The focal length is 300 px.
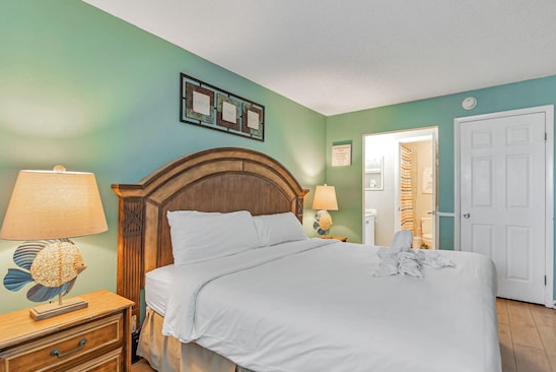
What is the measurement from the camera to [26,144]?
1.76 m

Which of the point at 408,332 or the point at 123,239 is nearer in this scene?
the point at 408,332

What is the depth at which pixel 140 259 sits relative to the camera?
83.4 inches

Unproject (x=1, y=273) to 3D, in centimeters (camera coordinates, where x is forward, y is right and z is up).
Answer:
(164, -149, -48)

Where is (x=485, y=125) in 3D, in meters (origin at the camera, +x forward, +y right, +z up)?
(3.43, 2.46, 0.71)

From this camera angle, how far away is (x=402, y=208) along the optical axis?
5.25 m

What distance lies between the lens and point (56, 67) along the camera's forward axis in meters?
1.89

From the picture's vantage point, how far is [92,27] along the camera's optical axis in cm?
206

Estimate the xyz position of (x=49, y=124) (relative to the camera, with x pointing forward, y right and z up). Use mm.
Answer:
(1849, -1385, 370)

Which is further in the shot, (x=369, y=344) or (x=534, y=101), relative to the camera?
(x=534, y=101)

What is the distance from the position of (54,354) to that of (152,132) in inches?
61.1

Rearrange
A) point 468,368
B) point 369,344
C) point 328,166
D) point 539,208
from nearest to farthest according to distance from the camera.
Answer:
point 468,368
point 369,344
point 539,208
point 328,166

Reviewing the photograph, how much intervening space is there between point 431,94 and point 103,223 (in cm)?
373

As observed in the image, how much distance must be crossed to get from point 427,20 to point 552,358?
2.63 meters

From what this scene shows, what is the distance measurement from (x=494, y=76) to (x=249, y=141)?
8.92ft

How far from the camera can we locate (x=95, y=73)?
2.07 metres

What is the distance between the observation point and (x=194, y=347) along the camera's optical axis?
1699 millimetres

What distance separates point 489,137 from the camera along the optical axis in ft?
11.2

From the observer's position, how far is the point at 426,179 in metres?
5.99

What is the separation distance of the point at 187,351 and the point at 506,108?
13.0 ft

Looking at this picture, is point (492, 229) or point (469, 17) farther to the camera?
point (492, 229)

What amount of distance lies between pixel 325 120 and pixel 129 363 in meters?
3.98

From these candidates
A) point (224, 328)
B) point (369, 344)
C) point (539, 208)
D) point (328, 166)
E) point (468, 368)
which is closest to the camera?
point (468, 368)
